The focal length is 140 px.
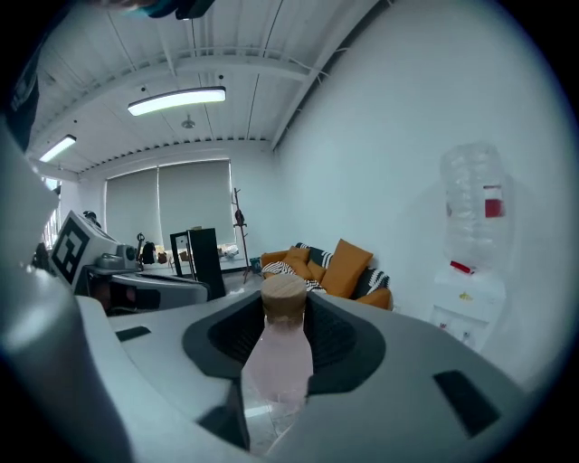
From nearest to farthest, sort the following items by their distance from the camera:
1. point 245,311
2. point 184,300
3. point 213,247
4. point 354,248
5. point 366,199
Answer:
point 245,311 < point 184,300 < point 366,199 < point 354,248 < point 213,247

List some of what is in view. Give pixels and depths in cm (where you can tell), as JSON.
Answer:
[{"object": "small container", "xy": [281, 357]}, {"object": "wooden cork", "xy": [283, 297], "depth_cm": 8.6}]

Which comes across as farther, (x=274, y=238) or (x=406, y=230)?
(x=274, y=238)

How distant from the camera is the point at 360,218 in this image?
3.506ft

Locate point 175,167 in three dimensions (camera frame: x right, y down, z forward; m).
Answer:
(-2.497, -1.295, 2.393)

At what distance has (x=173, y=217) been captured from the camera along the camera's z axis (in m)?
2.451

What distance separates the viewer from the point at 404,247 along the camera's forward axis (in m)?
0.721

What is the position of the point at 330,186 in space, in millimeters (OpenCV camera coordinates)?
(455, -418, 1389)

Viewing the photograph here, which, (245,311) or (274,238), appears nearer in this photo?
(245,311)

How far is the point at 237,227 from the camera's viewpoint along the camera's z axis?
285.7cm

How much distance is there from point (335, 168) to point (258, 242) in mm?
2169

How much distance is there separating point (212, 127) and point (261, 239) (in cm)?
243.4

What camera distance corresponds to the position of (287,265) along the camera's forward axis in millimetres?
1898

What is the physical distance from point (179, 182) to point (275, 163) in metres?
2.198

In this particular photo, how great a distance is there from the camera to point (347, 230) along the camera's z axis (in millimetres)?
1221

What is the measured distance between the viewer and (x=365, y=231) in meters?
1.035

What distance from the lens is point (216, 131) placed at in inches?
85.04

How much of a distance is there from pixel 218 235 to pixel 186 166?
1.717 metres
